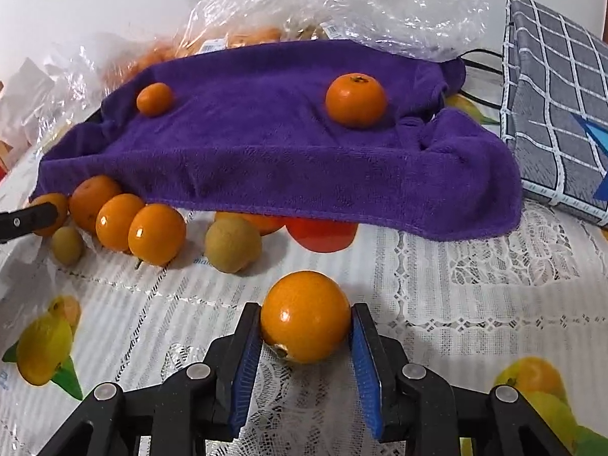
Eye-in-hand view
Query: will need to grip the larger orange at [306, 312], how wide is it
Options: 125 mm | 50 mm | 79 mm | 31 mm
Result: 31 mm
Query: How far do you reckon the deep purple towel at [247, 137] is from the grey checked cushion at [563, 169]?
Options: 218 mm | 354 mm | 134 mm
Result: 218 mm
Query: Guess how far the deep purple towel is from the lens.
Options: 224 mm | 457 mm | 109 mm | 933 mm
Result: 224 mm
